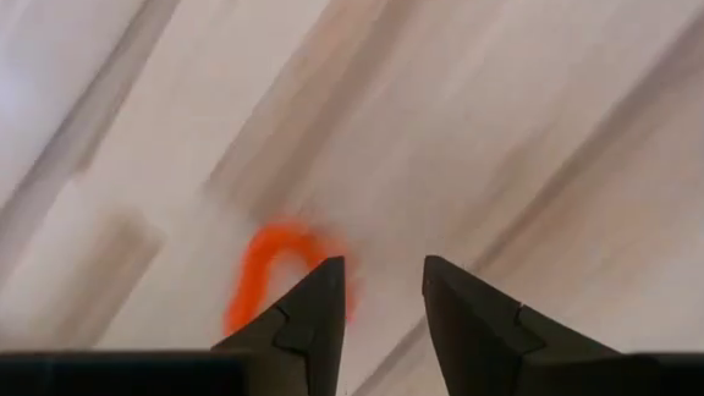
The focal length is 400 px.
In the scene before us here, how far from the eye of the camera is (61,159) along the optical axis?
152 millimetres

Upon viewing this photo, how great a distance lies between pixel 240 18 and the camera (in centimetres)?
13.7

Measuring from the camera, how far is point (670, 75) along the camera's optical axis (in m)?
0.122

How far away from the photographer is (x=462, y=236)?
13.6 centimetres

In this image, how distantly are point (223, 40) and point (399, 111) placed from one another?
66mm

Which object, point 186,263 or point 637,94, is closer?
point 637,94

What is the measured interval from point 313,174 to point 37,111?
111 mm

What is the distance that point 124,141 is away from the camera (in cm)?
14.8

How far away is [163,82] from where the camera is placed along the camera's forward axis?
143 millimetres

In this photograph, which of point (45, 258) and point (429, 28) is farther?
point (45, 258)

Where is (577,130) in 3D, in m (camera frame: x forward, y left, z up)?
(0.127, -0.072, 0.022)

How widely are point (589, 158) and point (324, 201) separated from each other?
8.9 cm

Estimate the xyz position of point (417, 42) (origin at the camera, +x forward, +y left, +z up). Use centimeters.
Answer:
(13.0, -2.1, 5.1)

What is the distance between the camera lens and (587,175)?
0.128 meters

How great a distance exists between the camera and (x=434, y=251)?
0.450 feet

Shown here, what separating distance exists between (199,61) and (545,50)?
0.116 metres

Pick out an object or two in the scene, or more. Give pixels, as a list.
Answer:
- blurred orange band (271, 271)
